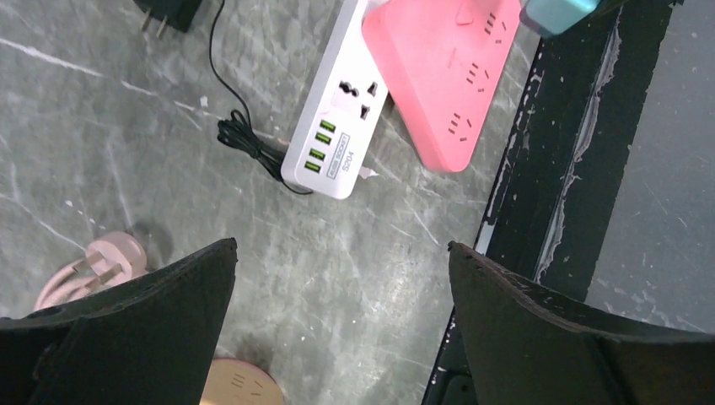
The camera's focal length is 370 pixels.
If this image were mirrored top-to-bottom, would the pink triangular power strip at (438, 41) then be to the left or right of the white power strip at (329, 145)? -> Right
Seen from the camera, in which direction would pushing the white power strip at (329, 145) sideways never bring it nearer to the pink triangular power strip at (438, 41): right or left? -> Left
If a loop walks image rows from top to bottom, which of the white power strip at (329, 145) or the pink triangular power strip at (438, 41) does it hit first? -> The pink triangular power strip
